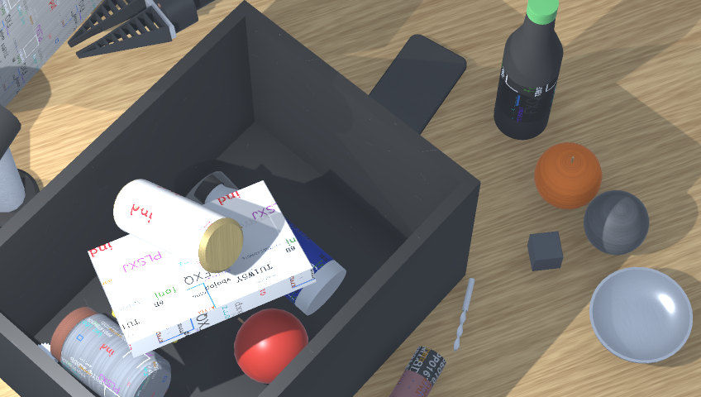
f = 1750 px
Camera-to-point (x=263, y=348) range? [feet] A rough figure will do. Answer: 6 feet.
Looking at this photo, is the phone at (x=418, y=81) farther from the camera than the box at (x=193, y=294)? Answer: Yes.
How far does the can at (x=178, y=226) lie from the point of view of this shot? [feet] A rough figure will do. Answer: 5 feet.
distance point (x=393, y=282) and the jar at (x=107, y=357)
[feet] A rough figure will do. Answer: 1 foot.
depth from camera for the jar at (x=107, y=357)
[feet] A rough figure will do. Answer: 5 feet.
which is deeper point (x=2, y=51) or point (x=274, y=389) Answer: Point (x=2, y=51).
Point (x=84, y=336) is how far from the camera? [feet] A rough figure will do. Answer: 6 feet.
